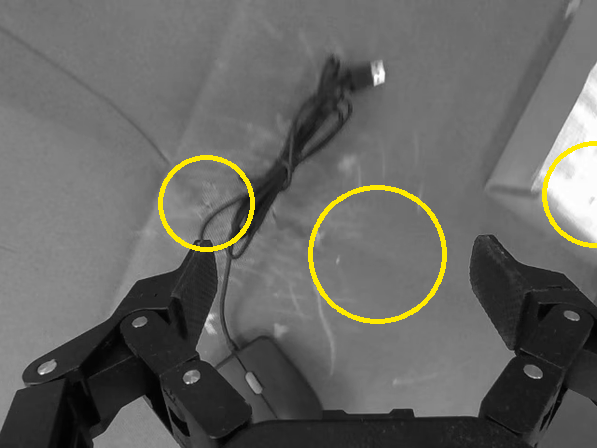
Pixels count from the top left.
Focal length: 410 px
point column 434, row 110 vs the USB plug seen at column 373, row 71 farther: point column 434, row 110
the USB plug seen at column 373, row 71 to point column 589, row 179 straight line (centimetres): 26.2
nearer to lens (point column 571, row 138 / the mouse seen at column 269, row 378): mouse seen at column 269, row 378
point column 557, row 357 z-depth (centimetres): 8.2
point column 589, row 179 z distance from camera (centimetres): 38.0
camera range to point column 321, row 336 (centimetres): 32.7
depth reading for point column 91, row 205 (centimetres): 25.5
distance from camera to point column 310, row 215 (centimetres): 30.1
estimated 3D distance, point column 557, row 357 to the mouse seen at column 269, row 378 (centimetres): 25.3
